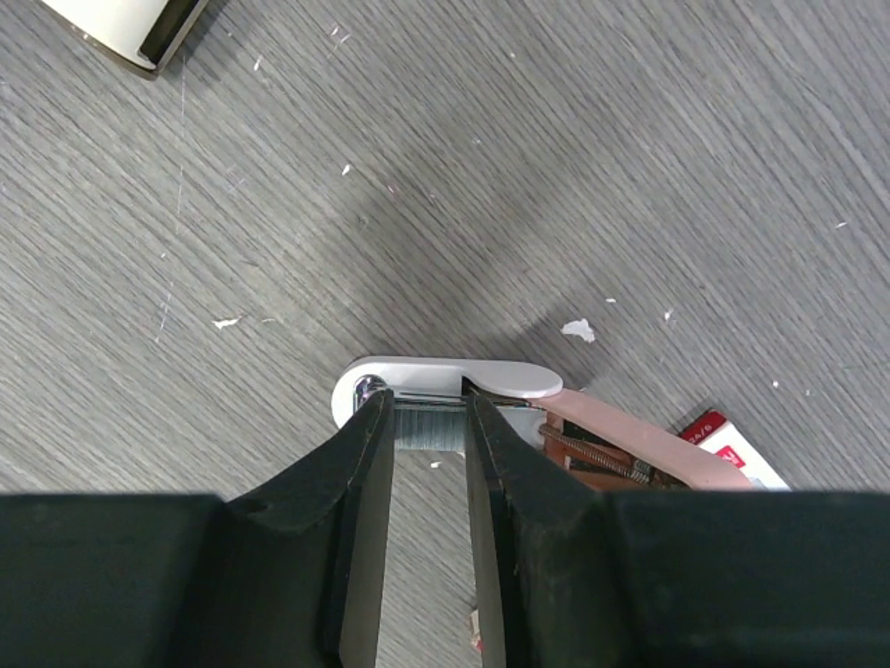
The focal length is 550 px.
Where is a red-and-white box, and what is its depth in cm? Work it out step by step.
Location: (712, 432)
Opposite edges: (695, 421), (776, 473)
Size in pixels = √((776 - 695)² + (473 - 421)²) = 96 px
Physical size ≈ 2.8 cm
Depth = focal length · physical size / size in pixels = 550 · 2.8 / 96 = 16.0 cm
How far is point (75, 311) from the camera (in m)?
0.160
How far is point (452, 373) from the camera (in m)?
0.161
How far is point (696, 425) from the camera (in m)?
0.174
